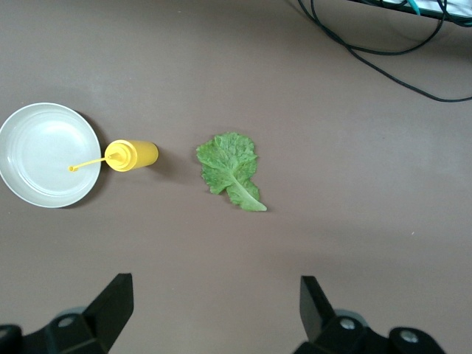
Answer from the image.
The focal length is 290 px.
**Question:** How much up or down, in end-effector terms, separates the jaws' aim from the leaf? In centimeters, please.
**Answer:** 5.6cm up

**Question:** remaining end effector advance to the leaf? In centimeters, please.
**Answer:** approximately 39.4cm

